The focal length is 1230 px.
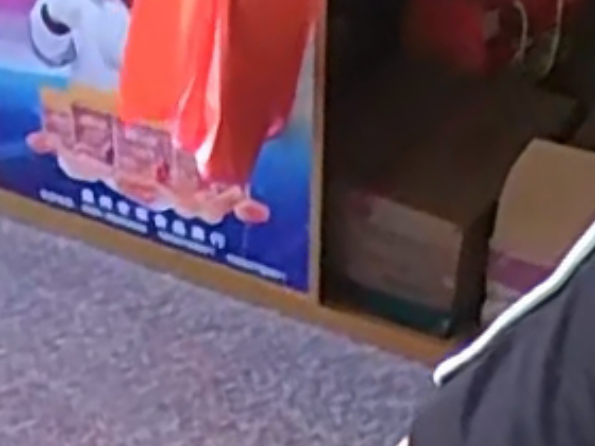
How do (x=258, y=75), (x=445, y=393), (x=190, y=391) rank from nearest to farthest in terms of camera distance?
(x=445, y=393), (x=258, y=75), (x=190, y=391)

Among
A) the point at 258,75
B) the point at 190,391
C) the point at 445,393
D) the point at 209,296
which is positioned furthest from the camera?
the point at 209,296

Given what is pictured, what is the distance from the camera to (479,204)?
64.54 inches

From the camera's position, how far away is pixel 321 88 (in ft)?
5.239

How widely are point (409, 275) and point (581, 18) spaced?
1.037 m

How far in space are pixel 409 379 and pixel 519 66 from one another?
0.800m

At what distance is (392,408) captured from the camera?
5.034 feet

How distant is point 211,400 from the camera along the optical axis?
5.057 feet

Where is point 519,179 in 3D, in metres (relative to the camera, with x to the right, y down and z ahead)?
(0.276, -0.055, 1.542)

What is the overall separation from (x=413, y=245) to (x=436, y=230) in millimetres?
36

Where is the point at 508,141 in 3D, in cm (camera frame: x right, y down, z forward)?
(29.3, -11.4, 171.5)

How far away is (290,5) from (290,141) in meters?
0.209

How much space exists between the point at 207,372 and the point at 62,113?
0.447m

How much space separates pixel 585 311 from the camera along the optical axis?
0.269 metres

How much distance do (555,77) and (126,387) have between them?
114.1cm

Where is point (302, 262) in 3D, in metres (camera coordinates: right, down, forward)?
(0.007, 0.052, 1.655)

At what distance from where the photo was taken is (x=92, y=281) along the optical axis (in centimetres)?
178.0

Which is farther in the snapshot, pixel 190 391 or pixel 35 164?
pixel 35 164

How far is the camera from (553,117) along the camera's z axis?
1810mm

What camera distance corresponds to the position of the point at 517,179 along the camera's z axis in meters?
1.543

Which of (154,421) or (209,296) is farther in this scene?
(209,296)

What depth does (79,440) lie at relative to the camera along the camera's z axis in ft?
4.828

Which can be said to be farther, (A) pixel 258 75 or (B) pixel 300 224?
(B) pixel 300 224
